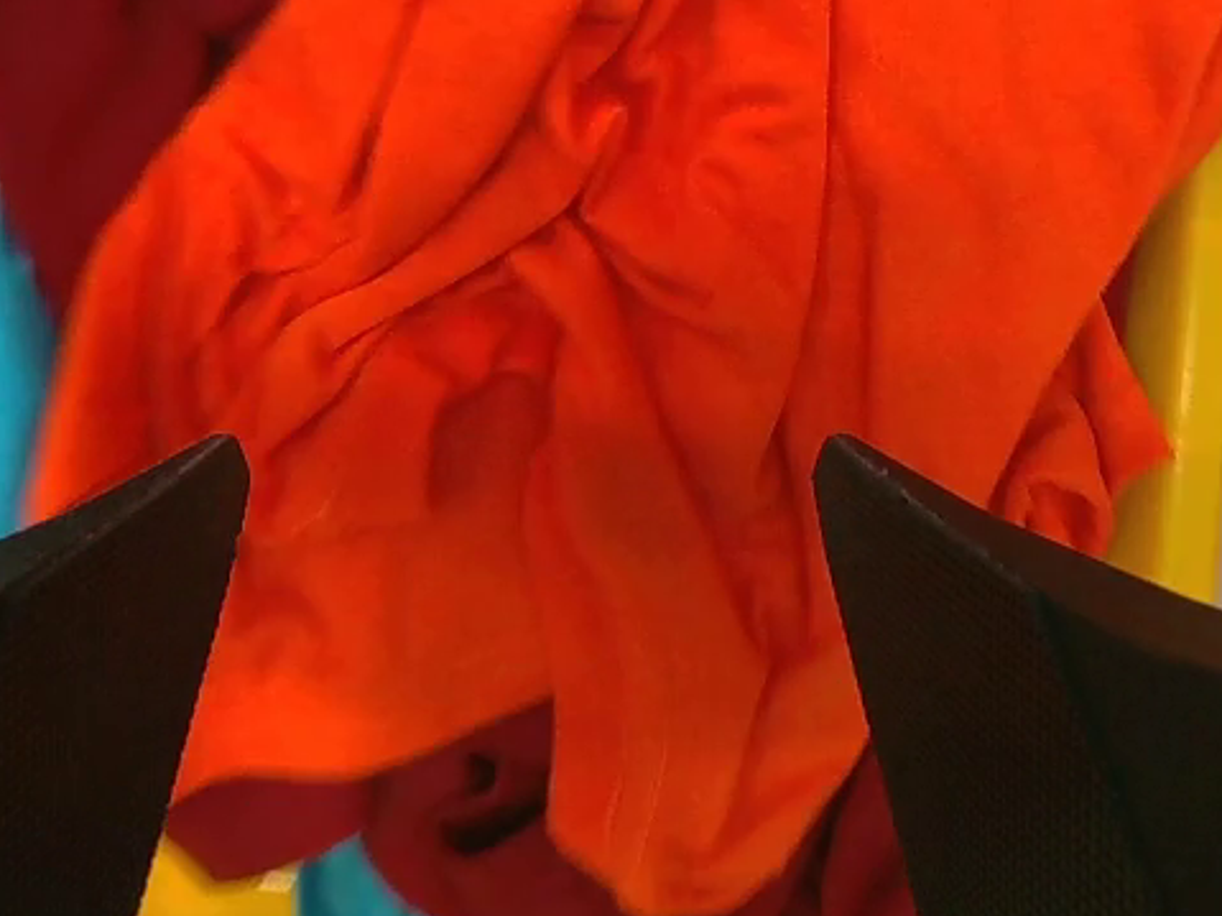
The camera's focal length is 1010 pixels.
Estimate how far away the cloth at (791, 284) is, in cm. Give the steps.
True size: about 19.4 cm
Opposite edges: (191, 118), (1131, 378)
Size in pixels = sqrt((1131 - 191)^2 + (378 - 118)^2) = 975 px
Distance = focal length * true size / size in pixels = 1010 * 19.4 / 975 = 20.1 cm
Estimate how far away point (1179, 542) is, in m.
0.20
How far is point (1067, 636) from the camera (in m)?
0.08
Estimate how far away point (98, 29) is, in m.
0.19
